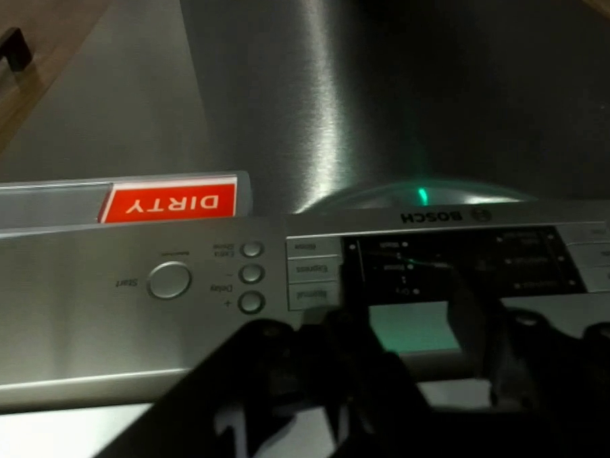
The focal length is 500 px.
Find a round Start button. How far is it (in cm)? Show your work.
Position in the image: (169, 279)
Edges: (148, 281), (190, 281)
Size in pixels = 190 − 148 = 42 px
Real size ≈ 2.1 cm
Distance = focal length × real size / size in pixels = 500 × 2.1 / 42 = 25.0 cm
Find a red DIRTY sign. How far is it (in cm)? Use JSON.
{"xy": [171, 202], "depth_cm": 29.5}
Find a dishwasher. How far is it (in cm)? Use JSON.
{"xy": [50, 325], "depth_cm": 23.2}
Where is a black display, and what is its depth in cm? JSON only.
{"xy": [421, 253], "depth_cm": 25.8}
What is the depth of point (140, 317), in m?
0.234
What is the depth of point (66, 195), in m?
0.295
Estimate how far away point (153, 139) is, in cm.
35.4
